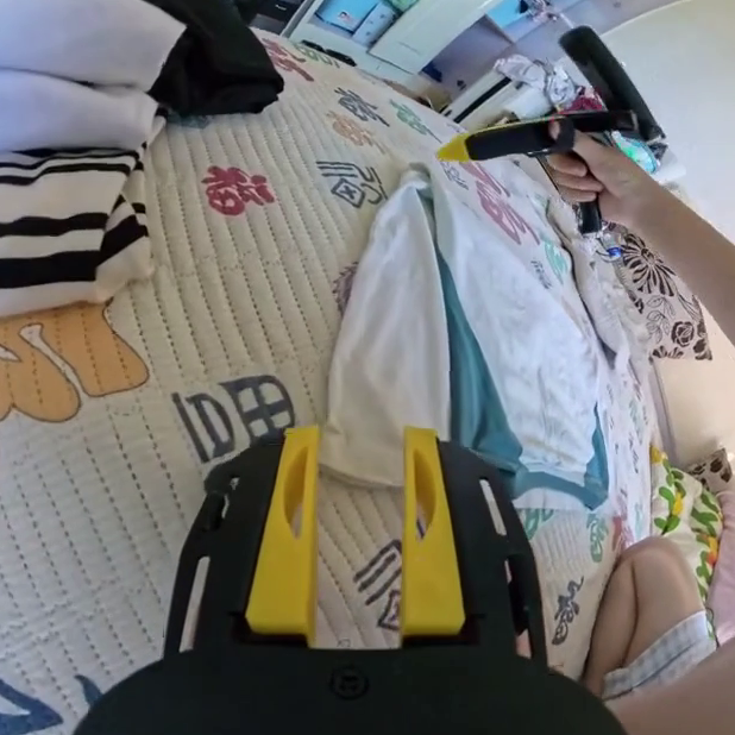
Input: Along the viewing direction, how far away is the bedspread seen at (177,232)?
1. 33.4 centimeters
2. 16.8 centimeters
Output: 2
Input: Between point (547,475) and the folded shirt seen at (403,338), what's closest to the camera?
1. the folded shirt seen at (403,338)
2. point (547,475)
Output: 1
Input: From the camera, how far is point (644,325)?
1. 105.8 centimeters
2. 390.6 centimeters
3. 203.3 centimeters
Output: 1
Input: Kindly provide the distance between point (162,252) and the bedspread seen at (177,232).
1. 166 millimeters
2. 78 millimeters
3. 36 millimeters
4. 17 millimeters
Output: 4
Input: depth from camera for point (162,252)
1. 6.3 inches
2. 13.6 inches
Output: 1
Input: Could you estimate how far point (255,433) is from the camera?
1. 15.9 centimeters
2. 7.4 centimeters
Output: 1
